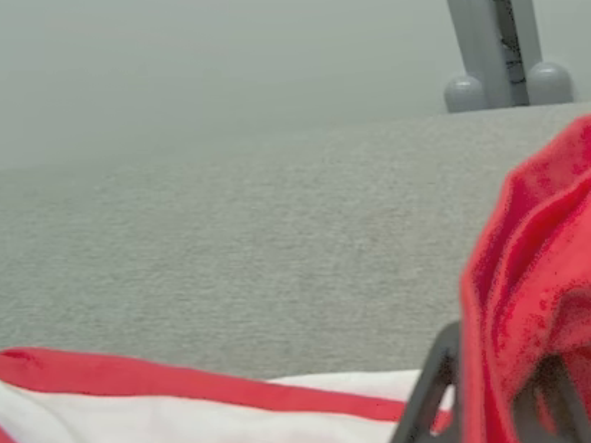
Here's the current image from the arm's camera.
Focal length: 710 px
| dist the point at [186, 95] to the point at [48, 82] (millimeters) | 155 |
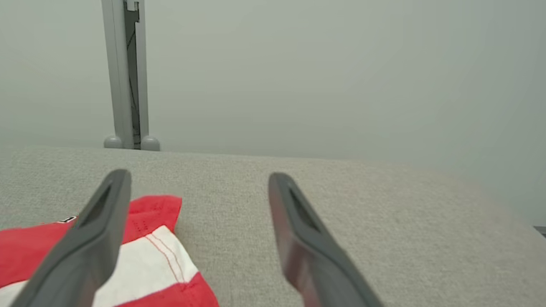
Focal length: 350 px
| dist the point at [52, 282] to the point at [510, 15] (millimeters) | 813 |
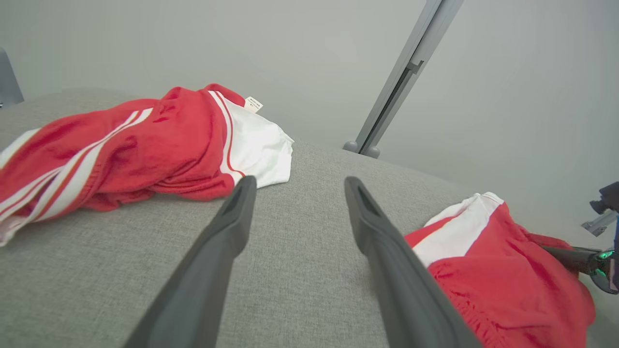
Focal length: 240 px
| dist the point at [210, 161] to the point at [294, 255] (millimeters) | 117 |
